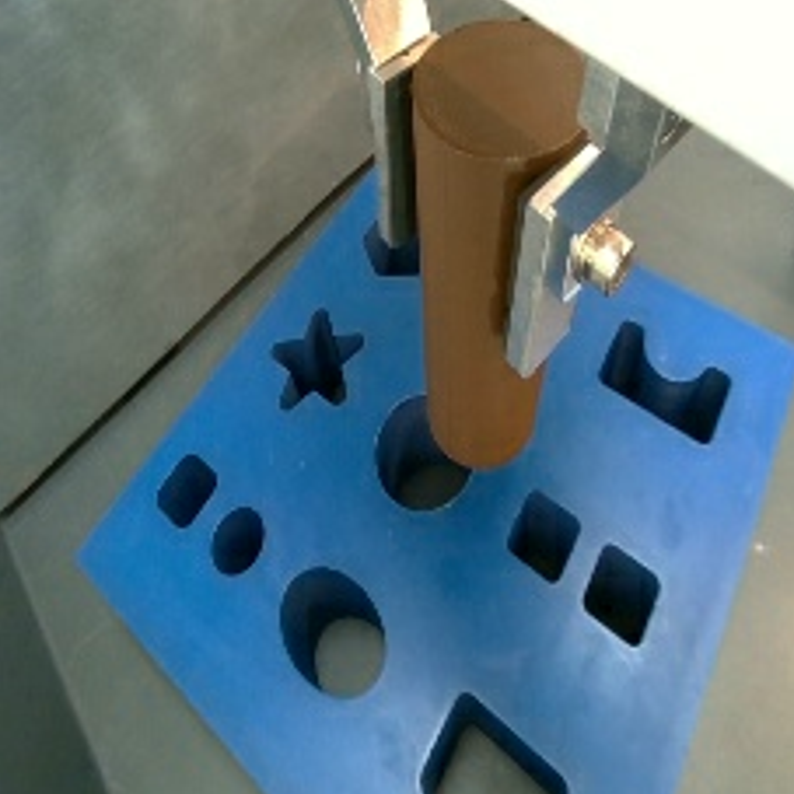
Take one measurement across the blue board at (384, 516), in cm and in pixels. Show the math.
Real span ≈ 23.7 cm
Edges: (165, 441), (717, 632)
Apparent span = sqrt((717 - 165)^2 + (632 - 441)^2) = 584 px
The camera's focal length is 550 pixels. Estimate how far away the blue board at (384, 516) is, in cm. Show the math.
Depth = focal length * real span / apparent span = 550 * 23.7 / 584 = 22.3 cm
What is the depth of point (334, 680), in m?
0.249
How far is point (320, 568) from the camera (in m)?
0.220
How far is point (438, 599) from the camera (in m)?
0.209
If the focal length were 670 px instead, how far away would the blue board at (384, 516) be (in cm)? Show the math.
Depth = focal length * real span / apparent span = 670 * 23.7 / 584 = 27.2 cm
